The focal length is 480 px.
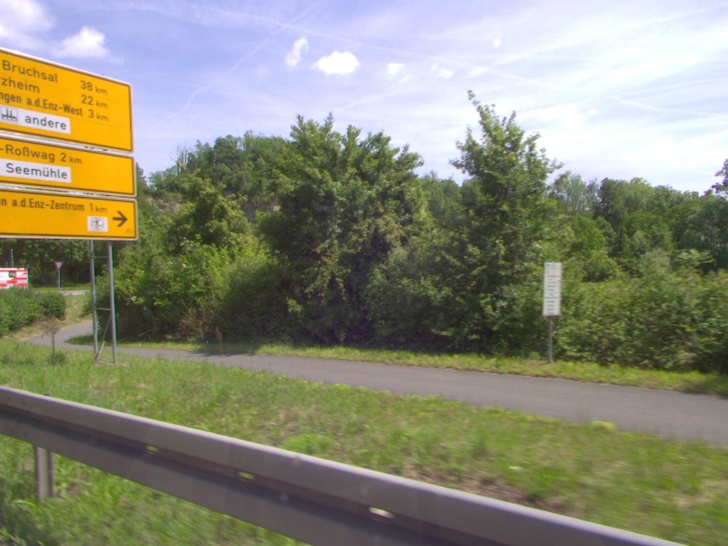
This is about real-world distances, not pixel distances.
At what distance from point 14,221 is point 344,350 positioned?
7053mm

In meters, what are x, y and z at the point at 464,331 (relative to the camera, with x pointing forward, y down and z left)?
(10.49, 1.24, -2.18)

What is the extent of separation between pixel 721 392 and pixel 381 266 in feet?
27.2

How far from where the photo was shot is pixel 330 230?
14.4 metres

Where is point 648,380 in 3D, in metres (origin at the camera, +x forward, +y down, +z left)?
(7.12, 1.53, -4.24)

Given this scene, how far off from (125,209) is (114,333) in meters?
17.1

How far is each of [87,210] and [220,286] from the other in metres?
9.32

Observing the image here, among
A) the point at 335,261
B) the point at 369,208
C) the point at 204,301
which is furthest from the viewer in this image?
the point at 204,301

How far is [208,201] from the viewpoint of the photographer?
21.4m

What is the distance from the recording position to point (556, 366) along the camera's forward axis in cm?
842

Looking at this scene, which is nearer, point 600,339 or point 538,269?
point 600,339

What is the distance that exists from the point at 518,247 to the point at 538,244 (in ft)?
1.57

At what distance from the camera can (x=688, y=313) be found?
8599 millimetres

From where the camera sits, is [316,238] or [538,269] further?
[316,238]

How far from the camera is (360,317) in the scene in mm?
13264

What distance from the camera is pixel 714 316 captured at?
8374mm

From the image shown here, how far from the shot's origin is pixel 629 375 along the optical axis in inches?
299

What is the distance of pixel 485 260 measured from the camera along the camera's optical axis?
10.8 m

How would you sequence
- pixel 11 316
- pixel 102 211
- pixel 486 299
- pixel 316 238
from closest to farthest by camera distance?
1. pixel 102 211
2. pixel 486 299
3. pixel 316 238
4. pixel 11 316

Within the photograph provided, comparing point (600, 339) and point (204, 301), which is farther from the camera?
point (204, 301)

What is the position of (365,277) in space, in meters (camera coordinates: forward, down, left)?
(13.34, 0.12, -0.06)

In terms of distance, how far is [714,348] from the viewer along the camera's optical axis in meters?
7.93

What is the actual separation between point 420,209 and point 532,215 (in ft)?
12.2
